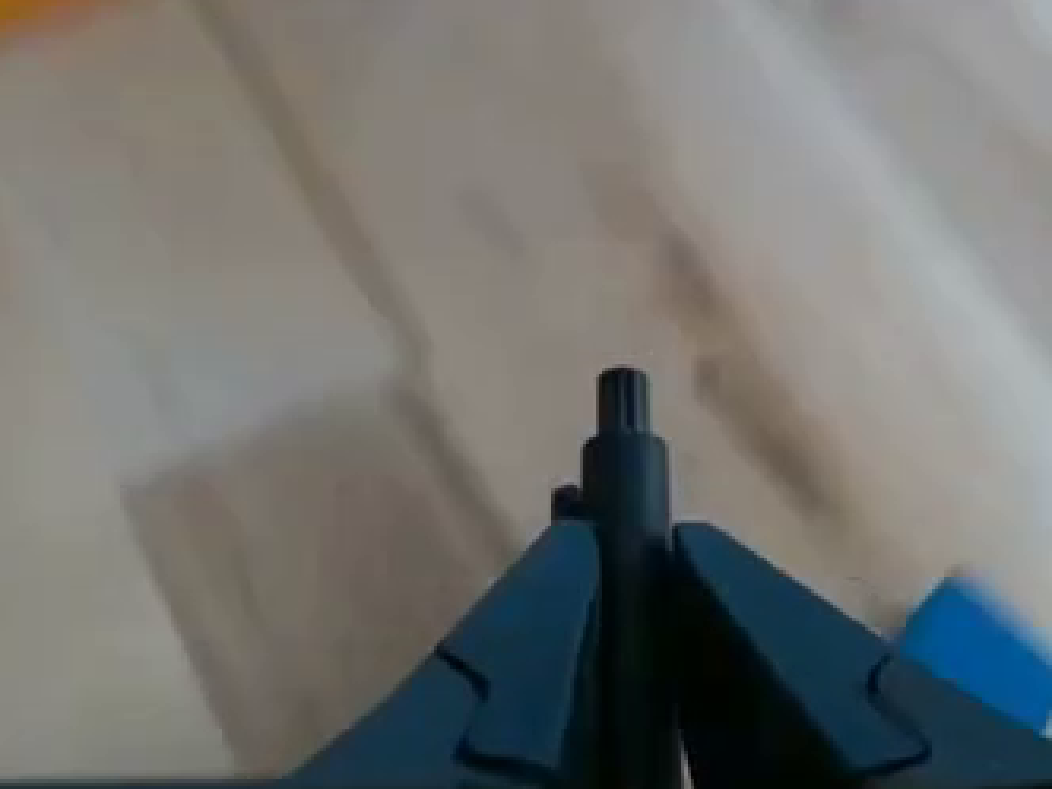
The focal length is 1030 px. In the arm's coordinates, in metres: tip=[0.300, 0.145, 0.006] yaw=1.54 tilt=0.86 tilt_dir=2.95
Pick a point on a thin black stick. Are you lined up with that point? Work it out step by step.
Thin black stick: pixel (622, 419)
Going straight down, the gripper lands at: (603, 612)
Offset right in the image ≈ -0.003 m
Offset up in the image ≈ 0.017 m
Image right, in the arm's axes = (cos(yaw), sin(yaw)) = (cos(1.54), sin(1.54)) = (0.031, 1.000)
Image up, in the arm's axes = (-sin(yaw), cos(yaw)) = (-1.000, 0.031)
Move = offset right * image right + offset up * image up = -0.003 * (0.031, 1.000) + 0.017 * (-1.000, 0.031) = (-0.017, -0.002) m
New position = tip + move = (0.300, 0.145) + (-0.017, -0.002) = (0.283, 0.143) m
Length of the move = sqrt((-0.017)^2 + (-0.002)^2) = 0.017 m
Lined up (within 0.02 m)? 0.017 < 0.02, so yes
